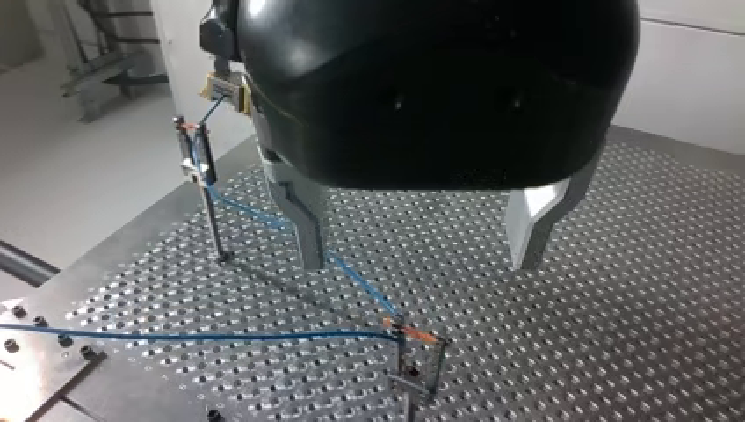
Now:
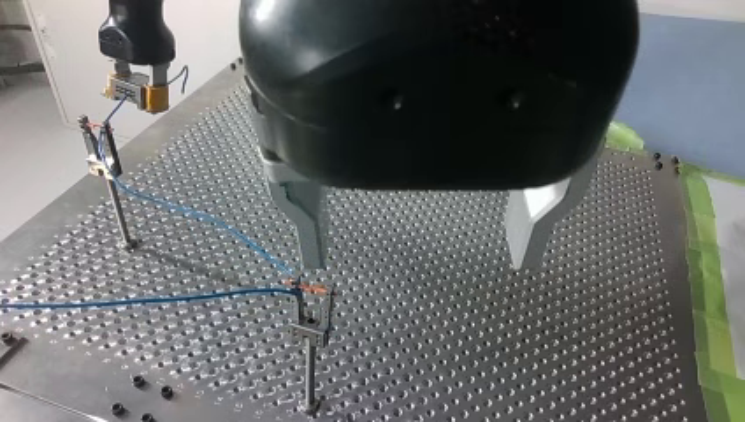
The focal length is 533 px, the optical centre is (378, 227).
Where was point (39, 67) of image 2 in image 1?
[165, 78]
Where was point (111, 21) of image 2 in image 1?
[213, 13]
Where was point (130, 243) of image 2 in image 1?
[222, 255]
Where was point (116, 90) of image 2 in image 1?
[213, 90]
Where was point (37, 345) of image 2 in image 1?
[115, 362]
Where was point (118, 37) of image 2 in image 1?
[218, 31]
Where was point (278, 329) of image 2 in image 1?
[371, 367]
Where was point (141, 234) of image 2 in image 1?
[234, 246]
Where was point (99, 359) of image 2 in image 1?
[175, 384]
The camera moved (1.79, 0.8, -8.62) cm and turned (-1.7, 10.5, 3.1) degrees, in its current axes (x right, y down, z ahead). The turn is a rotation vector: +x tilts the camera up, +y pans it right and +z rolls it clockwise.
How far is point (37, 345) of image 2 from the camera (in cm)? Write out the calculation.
Same point in image 1: (115, 362)
Lens distortion: small
With the camera's turn undone = (115, 362) rotated by (1.7, -10.5, -3.1) degrees = (-9, 378)
Shift in x = -9 - 37 = -46 px
Pixels from centre = -9 - 378 = -387 px
Depth = (focal length * move right - pixels from centre * move ahead) / shift = (533 * 1.79 - (-387) * (-8.62)) / (-46) = (954.07 - 3335.94) / (-46) = -2381.87 / (-46) = 51.8 cm
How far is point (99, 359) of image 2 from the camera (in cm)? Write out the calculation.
Same point in image 1: (175, 384)
Lens distortion: small
With the camera's turn undone = (175, 384) rotated by (1.7, -10.5, -3.1) degrees = (65, 395)
Shift in y = 395 - 359 = 36 px
Pixels from centre = 395 - 227 = 168 px
Depth = (focal length * move down - pixels from centre * move ahead) / shift = (533 * 0.8 - 168 * (-8.62)) / 36 = (426.4 - (-1448.16)) / 36 = 1874.56 / 36 = 52.1 cm
